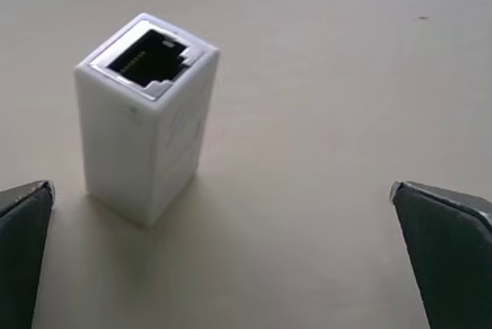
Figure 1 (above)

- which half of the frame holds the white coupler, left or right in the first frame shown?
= left
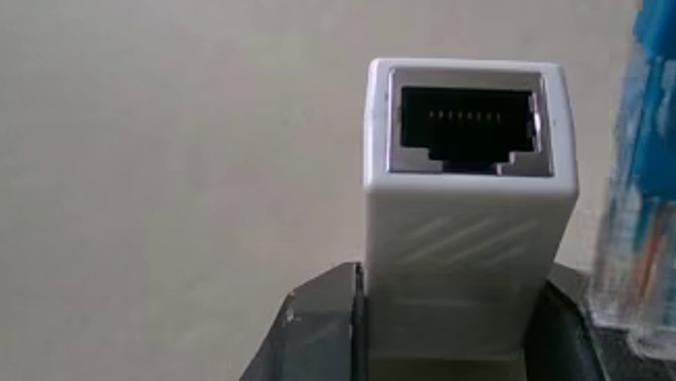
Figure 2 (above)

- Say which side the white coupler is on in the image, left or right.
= right
